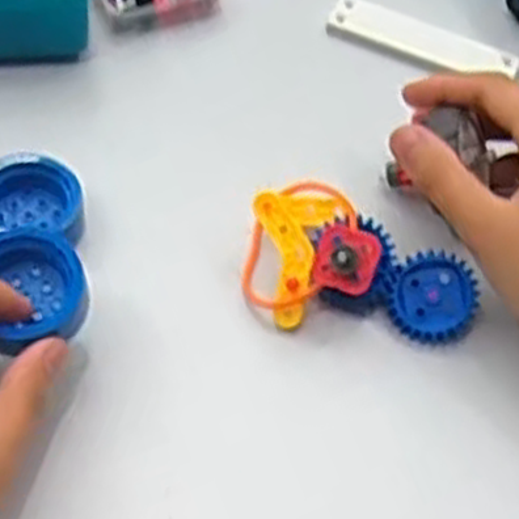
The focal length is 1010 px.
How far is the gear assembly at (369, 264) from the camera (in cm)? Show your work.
Edges: (242, 269), (480, 290)
Actual span ~ 10.2 cm
Span in pixels = sqrt((480 - 242)**2 + (290 - 269)**2) = 239 px
Distance from the camera = focal length * actual span / span in pixels = 1010 * 10.2 / 239 = 43.1 cm
